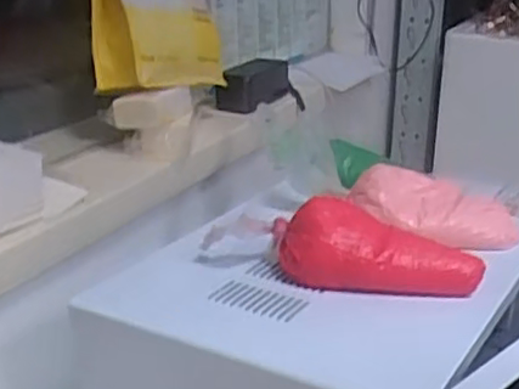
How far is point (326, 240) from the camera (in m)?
0.602
